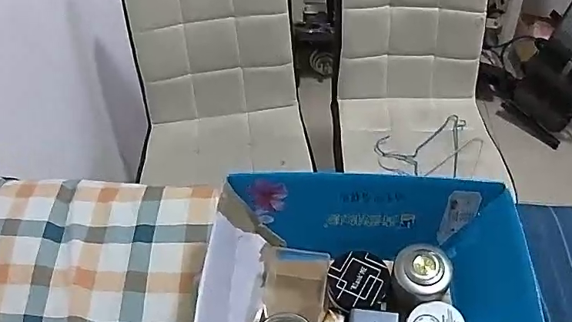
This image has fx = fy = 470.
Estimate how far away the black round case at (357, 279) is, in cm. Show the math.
Actual size ≈ 7.0 cm
Edge pixels: (356, 251), (360, 309)
Size in the image = √((360 - 356)² + (309 - 251)²) = 58 px
Distance = focal length × actual size / size in the image = 470 × 7.0 / 58 = 56.7 cm
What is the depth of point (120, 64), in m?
1.305
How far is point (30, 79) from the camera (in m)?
0.864
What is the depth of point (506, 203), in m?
0.491
